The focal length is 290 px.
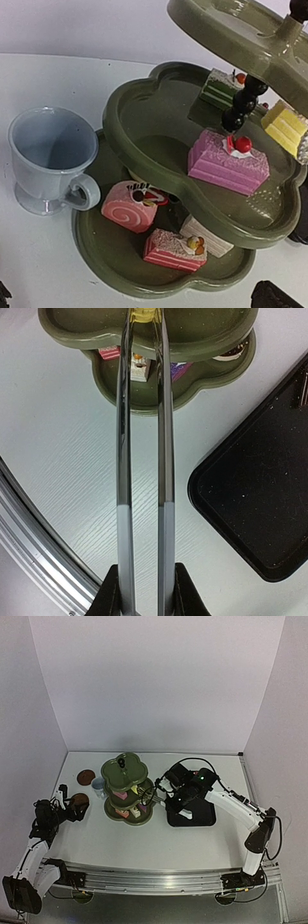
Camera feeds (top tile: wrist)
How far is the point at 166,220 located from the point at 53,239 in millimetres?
145

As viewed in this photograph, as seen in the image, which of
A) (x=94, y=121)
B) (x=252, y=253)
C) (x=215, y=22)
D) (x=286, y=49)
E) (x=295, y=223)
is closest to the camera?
(x=215, y=22)

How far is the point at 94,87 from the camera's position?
1.639 ft

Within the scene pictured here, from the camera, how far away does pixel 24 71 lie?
0.453 m

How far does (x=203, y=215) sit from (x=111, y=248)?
134 mm

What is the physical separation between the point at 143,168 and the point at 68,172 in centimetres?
7.0

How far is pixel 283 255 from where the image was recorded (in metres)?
0.411

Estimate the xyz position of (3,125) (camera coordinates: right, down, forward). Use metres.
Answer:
(-0.208, -0.040, 0.359)

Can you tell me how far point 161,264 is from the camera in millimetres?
312

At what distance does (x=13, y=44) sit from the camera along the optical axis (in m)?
0.479

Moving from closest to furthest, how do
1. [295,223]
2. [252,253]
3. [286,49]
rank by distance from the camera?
1. [286,49]
2. [295,223]
3. [252,253]

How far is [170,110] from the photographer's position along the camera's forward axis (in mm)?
300

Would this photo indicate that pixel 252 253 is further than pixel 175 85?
Yes

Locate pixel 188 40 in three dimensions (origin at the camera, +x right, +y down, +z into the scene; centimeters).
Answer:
(8.7, -27.3, 65.7)

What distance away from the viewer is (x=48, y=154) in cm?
31.0

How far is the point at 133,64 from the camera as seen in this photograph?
0.614 m

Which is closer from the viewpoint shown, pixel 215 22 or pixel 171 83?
pixel 215 22

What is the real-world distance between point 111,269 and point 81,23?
1.482ft

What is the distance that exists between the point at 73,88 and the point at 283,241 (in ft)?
1.447

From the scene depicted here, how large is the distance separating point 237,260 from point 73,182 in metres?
0.242

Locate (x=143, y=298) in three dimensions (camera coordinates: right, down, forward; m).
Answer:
(-0.009, 0.156, 0.283)

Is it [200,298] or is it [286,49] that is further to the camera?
[200,298]

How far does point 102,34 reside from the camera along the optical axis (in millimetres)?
552
